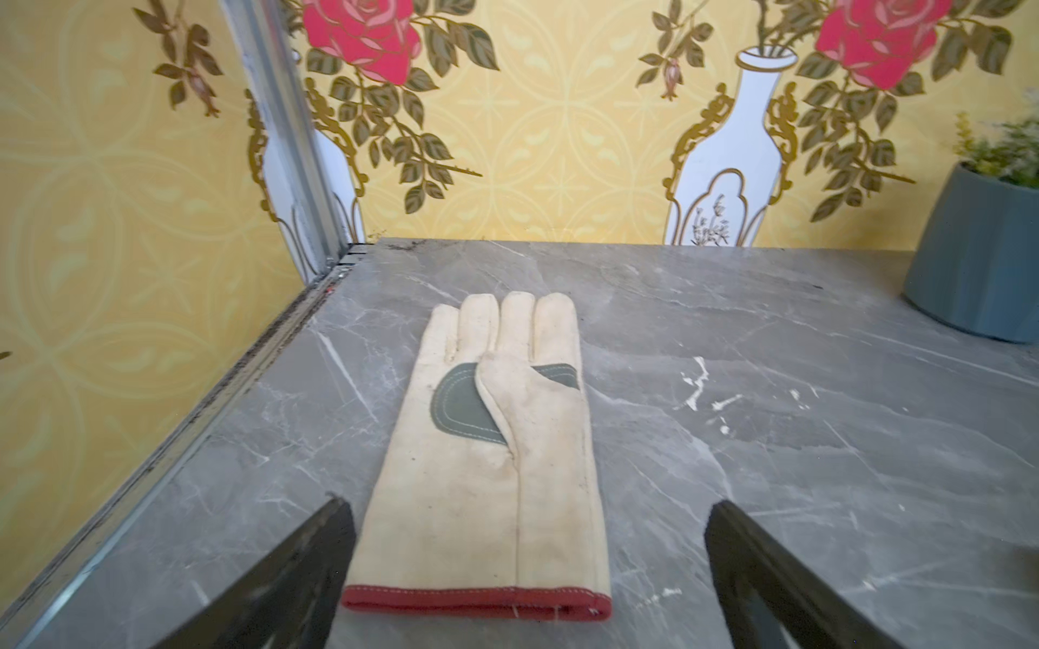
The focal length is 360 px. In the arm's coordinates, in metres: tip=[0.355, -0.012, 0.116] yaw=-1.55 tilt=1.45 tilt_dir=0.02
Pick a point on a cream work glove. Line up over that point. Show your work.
Cream work glove: at (494, 449)
Where the gripper would land: below the picture
Gap right in the picture ≈ -0.020 m
Gap up in the picture ≈ 0.095 m
Picture right, in the arm's axes = (cos(yaw), sin(yaw)) = (cos(-1.55), sin(-1.55)) = (0.021, -1.000)
Picture up, in the arm's axes = (-sin(yaw), cos(yaw)) = (1.000, 0.021)
Move = gap right · picture right + gap up · picture up = -0.020 · (0.021, -1.000) + 0.095 · (1.000, 0.021) = (0.095, 0.022) m
New position = tip + move = (0.355, -0.012) + (0.095, 0.022) = (0.450, 0.010) m
Length of the move = √(0.095² + 0.022²) = 0.098 m
Lined up before moving (within 0.02 m)? 0.098 ≥ 0.02, so no
